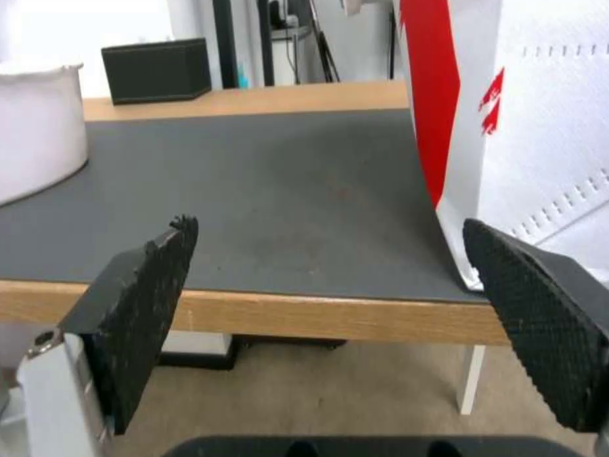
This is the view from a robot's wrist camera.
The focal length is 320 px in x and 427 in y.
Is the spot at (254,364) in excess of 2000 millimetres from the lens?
No.

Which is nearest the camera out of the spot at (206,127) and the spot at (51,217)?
The spot at (51,217).

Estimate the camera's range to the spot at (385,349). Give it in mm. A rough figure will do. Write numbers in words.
One thousand two hundred forty millimetres.

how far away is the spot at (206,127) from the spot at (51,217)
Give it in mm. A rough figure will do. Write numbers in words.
Two hundred sixty-one millimetres.

